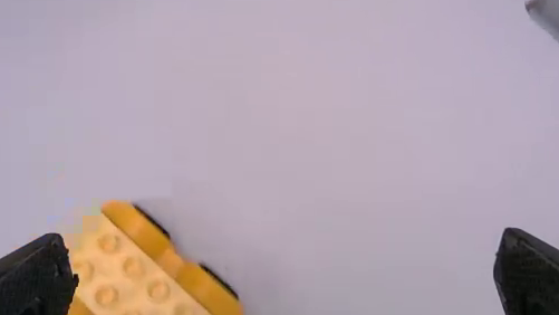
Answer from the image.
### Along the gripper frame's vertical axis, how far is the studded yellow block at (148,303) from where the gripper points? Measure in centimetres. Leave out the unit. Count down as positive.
9.2

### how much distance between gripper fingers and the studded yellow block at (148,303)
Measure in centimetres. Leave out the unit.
12.5

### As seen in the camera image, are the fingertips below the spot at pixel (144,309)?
no

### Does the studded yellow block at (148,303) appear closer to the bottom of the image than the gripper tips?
yes

